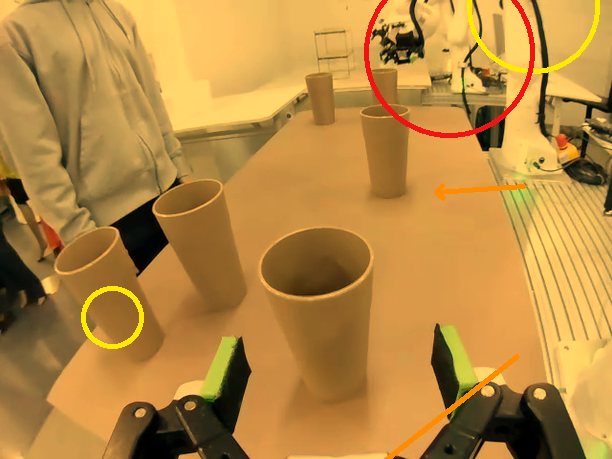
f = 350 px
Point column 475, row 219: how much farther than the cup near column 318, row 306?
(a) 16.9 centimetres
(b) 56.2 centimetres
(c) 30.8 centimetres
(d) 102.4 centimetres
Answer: c
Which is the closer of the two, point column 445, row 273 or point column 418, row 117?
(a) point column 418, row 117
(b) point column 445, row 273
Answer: b
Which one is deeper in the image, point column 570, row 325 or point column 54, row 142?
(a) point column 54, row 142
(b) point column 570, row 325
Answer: a
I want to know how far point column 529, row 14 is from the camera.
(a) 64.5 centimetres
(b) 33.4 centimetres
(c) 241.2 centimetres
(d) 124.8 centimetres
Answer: a
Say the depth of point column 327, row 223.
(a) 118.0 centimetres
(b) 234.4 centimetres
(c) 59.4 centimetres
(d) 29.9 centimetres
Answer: c
